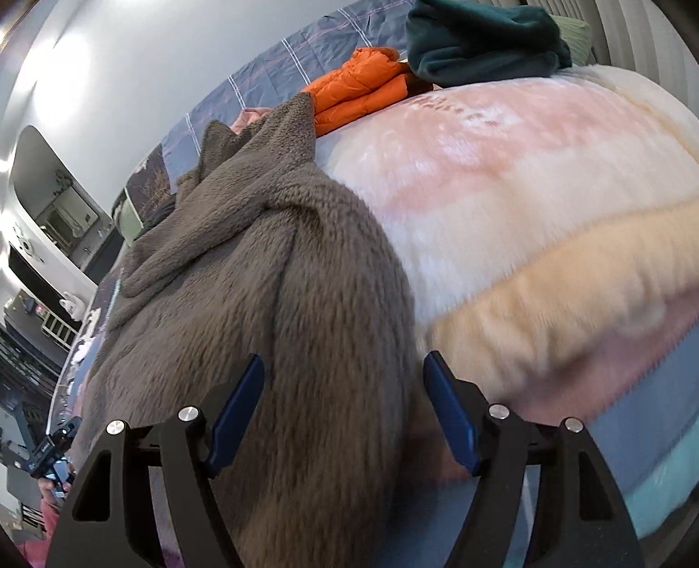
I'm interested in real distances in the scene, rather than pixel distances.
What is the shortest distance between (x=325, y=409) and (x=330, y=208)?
120 millimetres

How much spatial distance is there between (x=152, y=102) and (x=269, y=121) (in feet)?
4.736

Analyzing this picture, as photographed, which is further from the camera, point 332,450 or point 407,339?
point 407,339

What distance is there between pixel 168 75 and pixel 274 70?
0.671m

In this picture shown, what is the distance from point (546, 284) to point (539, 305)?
0.034 feet

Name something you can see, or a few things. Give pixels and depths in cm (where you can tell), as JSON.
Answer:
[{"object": "orange jacket", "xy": [363, 89], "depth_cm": 34.5}, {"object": "dark green garment", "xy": [481, 35]}]

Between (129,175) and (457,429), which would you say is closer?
(457,429)

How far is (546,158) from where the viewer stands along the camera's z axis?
138mm

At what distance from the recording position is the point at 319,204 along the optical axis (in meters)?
0.181

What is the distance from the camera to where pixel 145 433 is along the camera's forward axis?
0.064 metres

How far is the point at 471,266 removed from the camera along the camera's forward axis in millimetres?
128

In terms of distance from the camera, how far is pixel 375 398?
9.9 cm

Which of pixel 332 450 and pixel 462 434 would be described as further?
pixel 332 450

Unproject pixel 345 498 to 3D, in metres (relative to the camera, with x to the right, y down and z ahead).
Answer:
(-0.001, 0.076, 0.079)

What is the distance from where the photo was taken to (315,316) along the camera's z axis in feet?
0.421

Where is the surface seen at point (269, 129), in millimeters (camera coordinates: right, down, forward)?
(-112, -218, 342)

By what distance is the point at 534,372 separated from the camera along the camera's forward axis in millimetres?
86

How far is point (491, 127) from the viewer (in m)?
0.191
